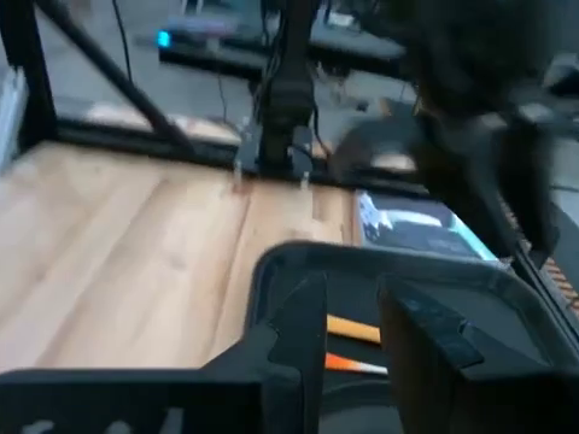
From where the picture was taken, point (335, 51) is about 93.3 cm away.
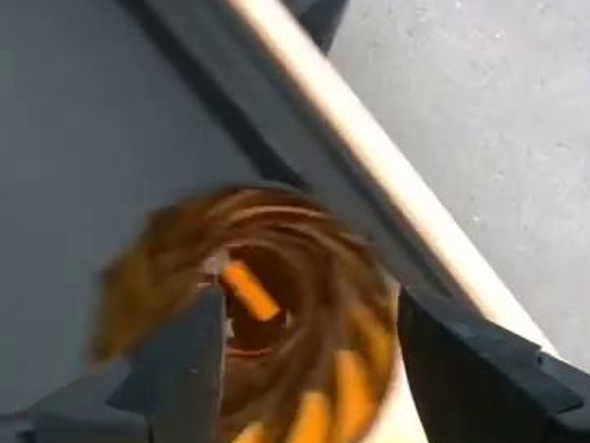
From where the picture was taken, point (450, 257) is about 25.9 cm away.
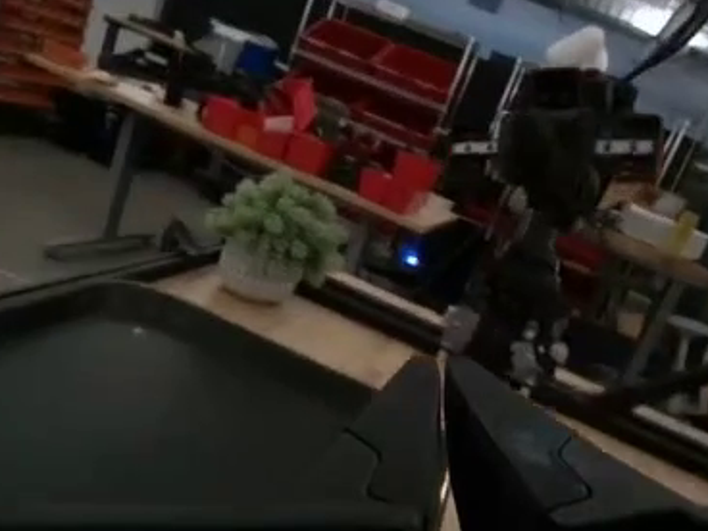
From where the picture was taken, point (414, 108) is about 499.8 cm away.
